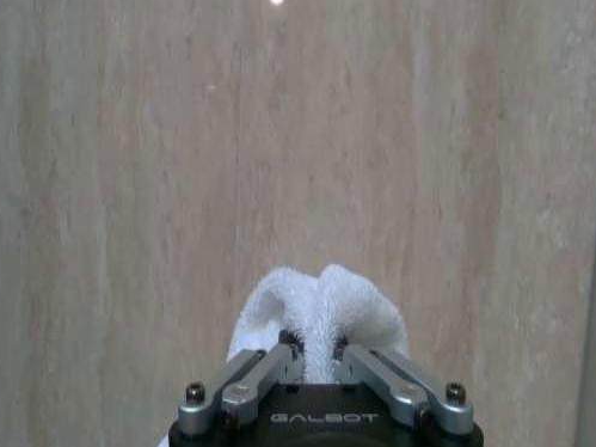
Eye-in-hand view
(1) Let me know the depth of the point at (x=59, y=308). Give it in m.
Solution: 0.288
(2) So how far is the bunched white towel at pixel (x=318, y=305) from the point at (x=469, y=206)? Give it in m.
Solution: 0.149
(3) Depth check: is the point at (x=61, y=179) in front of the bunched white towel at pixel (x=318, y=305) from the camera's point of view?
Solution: No
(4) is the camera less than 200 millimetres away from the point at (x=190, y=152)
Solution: No
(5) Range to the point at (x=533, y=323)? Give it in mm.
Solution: 280
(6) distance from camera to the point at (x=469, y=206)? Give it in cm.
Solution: 27.3
